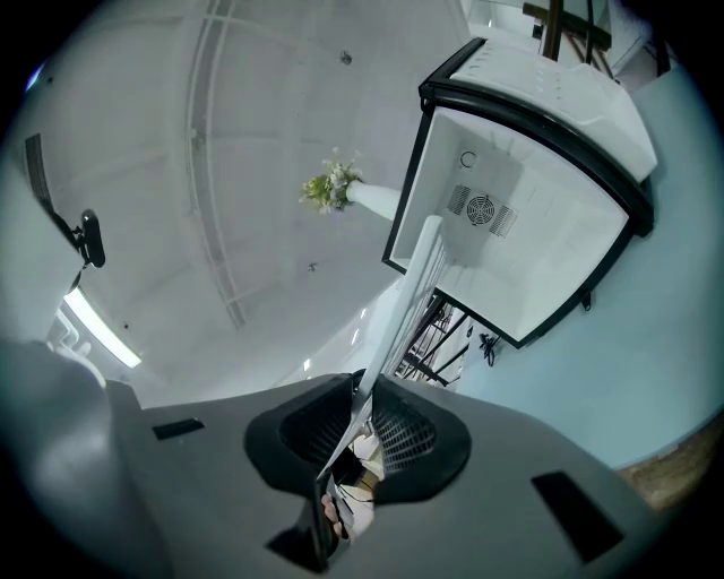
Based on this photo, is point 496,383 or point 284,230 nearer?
point 496,383

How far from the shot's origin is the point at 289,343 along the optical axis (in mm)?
2585

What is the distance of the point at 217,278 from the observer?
6.350ft

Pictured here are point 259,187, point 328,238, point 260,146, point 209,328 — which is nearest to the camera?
point 260,146

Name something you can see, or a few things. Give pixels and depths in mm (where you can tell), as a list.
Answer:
- shelf [413,295]
- fridge [514,219]: 364 mm

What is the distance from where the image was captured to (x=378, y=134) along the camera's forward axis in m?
2.45

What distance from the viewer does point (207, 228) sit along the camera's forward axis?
5.064 ft

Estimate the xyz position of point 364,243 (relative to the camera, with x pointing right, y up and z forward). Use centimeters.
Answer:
(4.4, 109.9, 396.2)

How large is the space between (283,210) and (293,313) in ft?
5.96

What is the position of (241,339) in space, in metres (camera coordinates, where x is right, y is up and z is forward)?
(-2.057, -0.842, 2.494)

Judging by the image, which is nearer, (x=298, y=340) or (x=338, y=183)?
(x=338, y=183)

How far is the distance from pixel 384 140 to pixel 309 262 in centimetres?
275.2

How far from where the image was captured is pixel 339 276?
3672 mm

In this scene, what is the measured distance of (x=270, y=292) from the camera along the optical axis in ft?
9.44

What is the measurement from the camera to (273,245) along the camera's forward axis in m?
2.46

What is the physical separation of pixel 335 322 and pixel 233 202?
7.940 ft

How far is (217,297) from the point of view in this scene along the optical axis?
2.05 metres

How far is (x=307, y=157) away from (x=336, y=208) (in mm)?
2366
